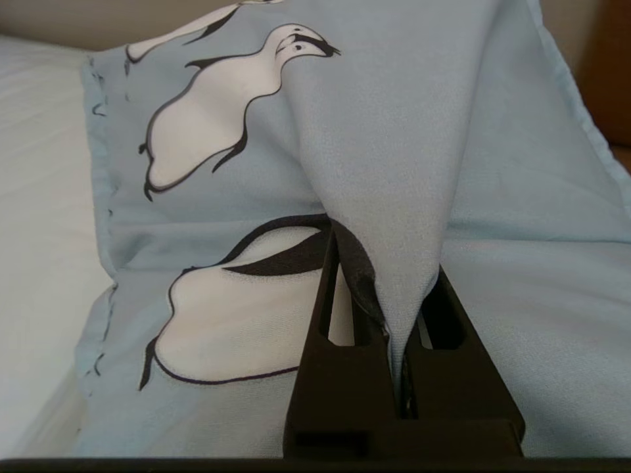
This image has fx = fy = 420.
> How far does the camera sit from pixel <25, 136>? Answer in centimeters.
91.8 cm
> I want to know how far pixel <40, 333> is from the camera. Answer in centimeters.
64.3 cm
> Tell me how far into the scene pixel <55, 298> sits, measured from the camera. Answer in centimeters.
66.8 cm
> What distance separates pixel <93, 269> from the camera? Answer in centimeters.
68.1 cm
